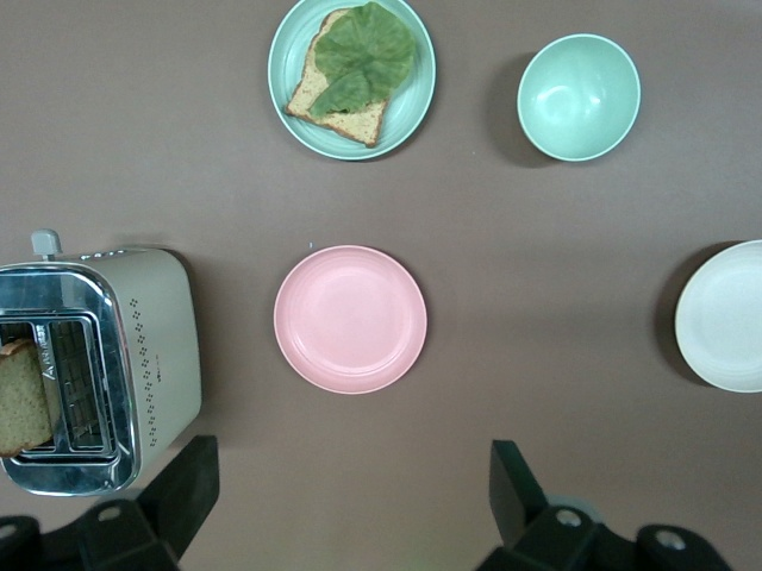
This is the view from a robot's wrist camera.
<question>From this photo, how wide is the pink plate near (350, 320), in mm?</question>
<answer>200</answer>
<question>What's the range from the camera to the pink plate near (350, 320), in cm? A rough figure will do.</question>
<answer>62</answer>
